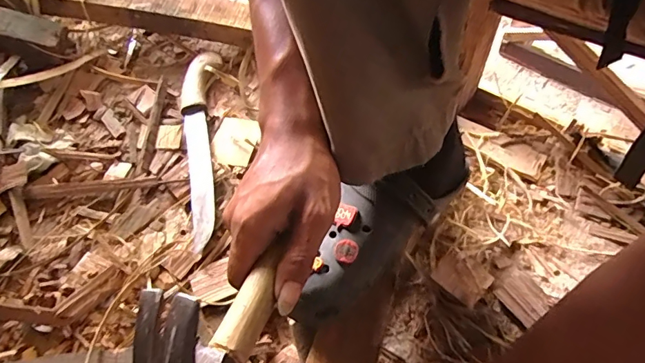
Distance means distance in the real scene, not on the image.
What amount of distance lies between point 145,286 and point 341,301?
265 millimetres

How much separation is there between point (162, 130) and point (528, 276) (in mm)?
513

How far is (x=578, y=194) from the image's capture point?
573 millimetres

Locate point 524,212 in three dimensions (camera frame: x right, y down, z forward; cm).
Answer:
(24.6, 3.8, 57.2)

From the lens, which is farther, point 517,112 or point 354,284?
point 517,112

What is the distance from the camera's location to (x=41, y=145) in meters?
0.629

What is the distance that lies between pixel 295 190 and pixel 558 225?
0.408 m

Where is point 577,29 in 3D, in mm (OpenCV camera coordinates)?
(269, -162, 497)

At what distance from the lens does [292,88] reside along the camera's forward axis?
32.1 centimetres

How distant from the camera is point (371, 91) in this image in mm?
279

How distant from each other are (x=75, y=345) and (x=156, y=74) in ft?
1.467

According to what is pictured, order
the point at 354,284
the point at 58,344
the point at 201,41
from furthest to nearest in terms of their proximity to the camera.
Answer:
the point at 201,41, the point at 58,344, the point at 354,284

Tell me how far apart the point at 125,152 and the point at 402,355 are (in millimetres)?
458

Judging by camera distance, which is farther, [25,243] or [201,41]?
[201,41]

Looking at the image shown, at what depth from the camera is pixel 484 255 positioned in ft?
1.756

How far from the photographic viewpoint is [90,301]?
0.491m

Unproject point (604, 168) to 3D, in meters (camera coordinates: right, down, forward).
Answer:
(0.336, -0.015, 0.564)

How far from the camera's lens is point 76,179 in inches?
24.01

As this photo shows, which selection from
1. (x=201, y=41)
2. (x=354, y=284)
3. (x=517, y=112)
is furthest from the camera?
(x=201, y=41)

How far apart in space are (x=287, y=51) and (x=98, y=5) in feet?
1.799

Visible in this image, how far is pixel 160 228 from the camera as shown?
0.568 meters

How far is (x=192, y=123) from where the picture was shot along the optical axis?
0.650 metres

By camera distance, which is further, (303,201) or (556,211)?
(556,211)
